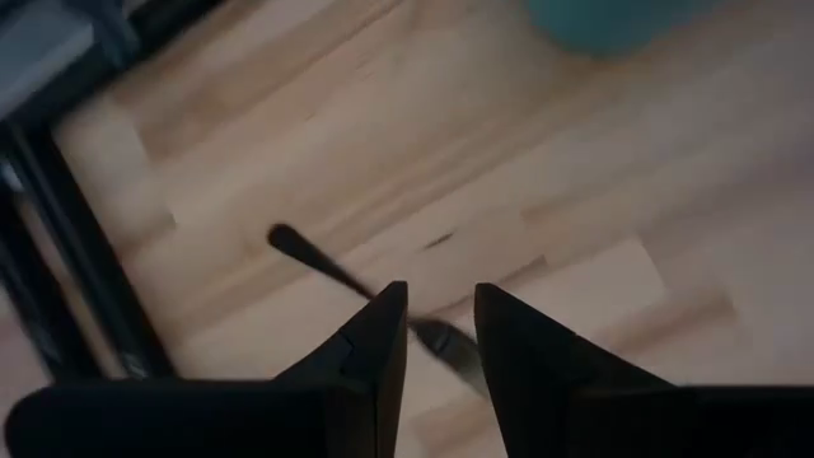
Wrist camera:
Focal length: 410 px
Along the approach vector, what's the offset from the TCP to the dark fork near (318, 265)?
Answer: 14.7 centimeters.
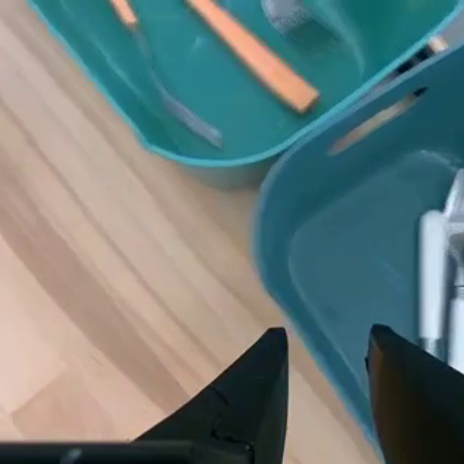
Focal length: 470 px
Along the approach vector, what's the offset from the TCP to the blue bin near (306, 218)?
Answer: 20.0 centimeters.
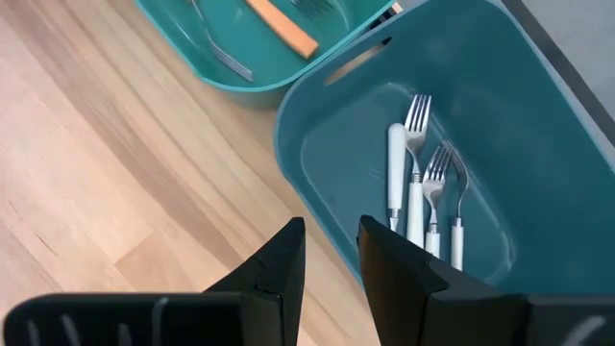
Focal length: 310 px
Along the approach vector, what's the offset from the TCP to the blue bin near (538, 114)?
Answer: 13.2 centimeters.
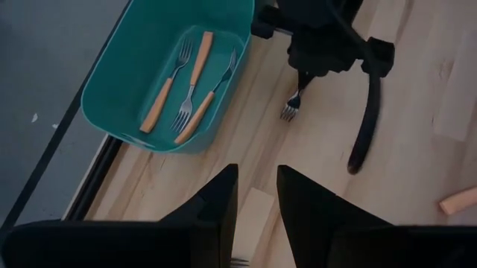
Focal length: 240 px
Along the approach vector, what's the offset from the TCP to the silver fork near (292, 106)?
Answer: 30.3 centimeters.
